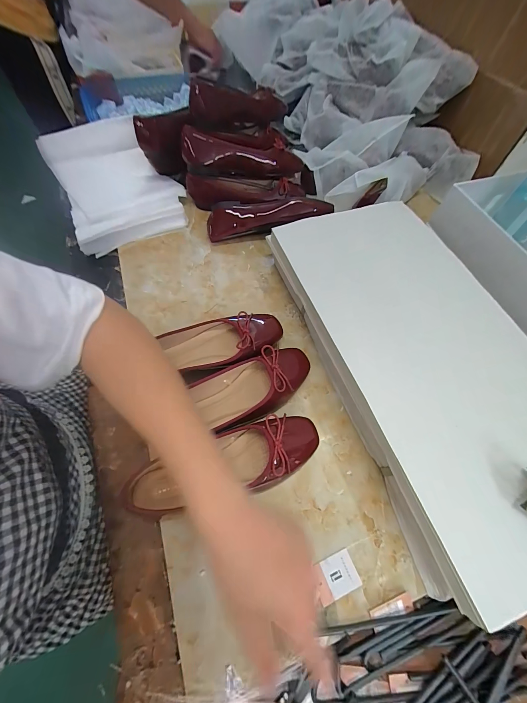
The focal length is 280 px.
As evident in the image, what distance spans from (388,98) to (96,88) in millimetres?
689

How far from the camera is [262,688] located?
0.913ft

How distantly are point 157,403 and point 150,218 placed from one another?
1.403 feet

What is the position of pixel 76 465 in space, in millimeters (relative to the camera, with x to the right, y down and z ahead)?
(-247, 151, 370)

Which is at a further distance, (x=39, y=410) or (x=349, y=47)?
(x=349, y=47)

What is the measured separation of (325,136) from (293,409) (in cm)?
70.3

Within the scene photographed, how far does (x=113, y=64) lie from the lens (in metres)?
0.654

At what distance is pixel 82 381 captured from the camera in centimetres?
50.6

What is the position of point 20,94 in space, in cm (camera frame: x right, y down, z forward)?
(-84.7, -89.4, 97.6)

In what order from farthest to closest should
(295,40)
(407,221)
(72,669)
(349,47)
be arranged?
(295,40)
(349,47)
(407,221)
(72,669)

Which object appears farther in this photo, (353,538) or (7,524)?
(353,538)

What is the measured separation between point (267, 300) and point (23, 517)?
1.338 feet

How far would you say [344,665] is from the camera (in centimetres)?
29.6

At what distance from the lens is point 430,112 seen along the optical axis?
0.646 m

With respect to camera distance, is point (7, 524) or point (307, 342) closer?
point (7, 524)

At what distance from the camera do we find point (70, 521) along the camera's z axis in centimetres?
33.7

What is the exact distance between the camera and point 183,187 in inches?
23.56

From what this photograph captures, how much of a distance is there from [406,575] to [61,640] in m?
0.434

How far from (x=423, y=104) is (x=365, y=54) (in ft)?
0.562

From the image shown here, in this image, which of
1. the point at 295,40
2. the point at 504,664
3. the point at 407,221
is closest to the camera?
the point at 504,664

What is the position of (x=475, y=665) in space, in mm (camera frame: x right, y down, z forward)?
(221, 327, 293)

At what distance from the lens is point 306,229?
502 mm

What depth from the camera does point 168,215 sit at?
21.17 inches
